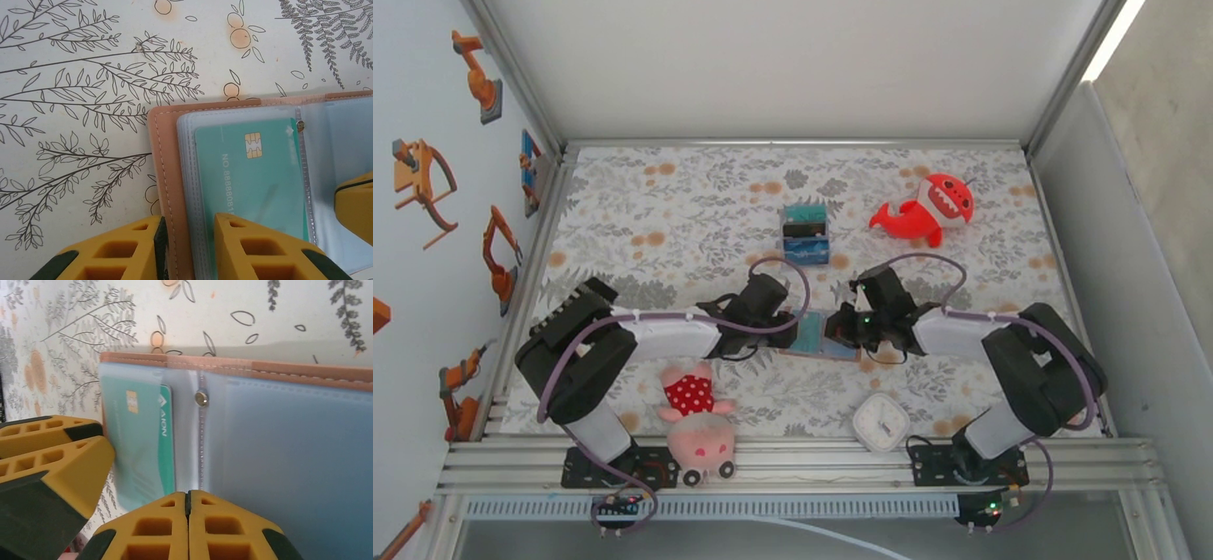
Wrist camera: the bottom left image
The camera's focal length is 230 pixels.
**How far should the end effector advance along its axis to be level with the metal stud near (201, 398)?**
1.8 centimetres

